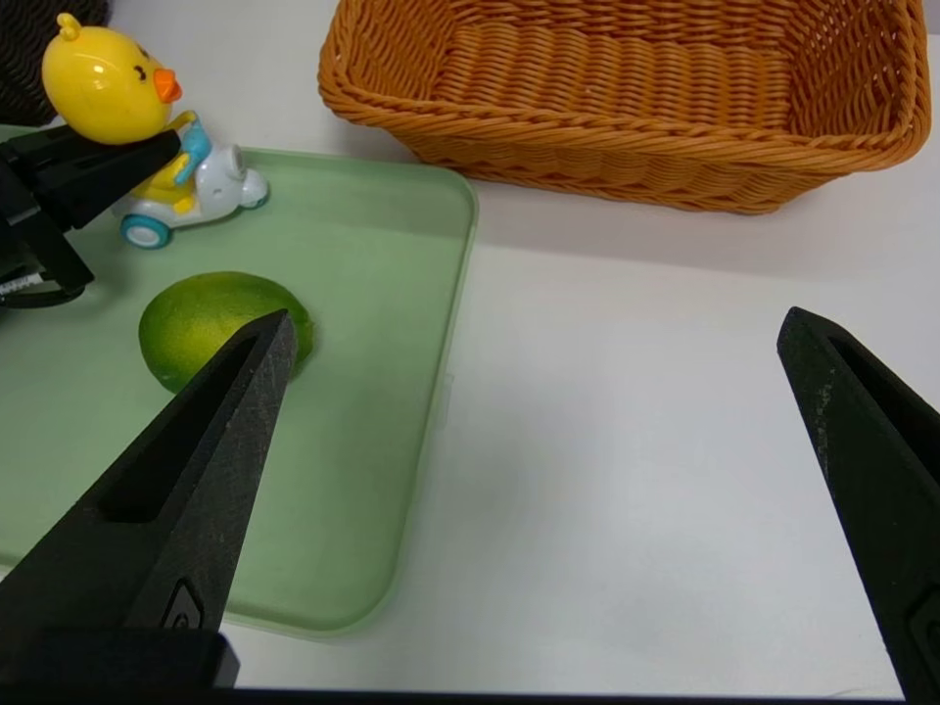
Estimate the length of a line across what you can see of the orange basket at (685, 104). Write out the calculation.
Real size ≈ 28.3 cm
Edges: (329, 106), (929, 106)
Size in pixels = 929 − 329 = 600 px
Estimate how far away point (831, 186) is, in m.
0.380
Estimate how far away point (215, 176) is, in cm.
36.3
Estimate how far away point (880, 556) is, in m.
0.084
